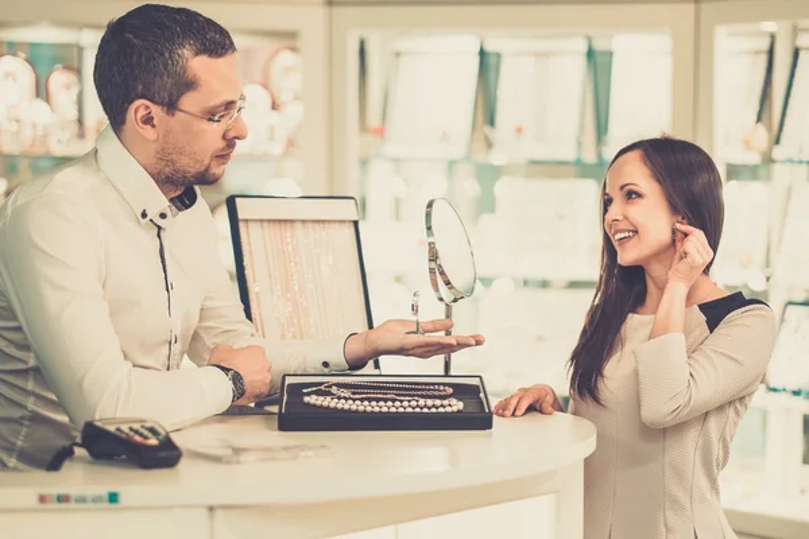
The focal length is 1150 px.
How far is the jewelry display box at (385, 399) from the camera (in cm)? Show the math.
Edge pixels: (278, 404), (490, 404)
Physical span ≈ 38.0 cm
Span in the image = 490 − 278 = 212 px
Distance from the camera = focal length × physical span ÷ span in the image = 1150 × 38.0 ÷ 212 = 206.1 cm
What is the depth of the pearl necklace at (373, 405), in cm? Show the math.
Edge pixels: (305, 403), (463, 407)
Physical span ≈ 28.5 cm
Span in the image = √((463 − 305)² + (407 − 403)²) = 158 px
Distance from the camera = focal length × physical span ÷ span in the image = 1150 × 28.5 ÷ 158 = 207.4 cm
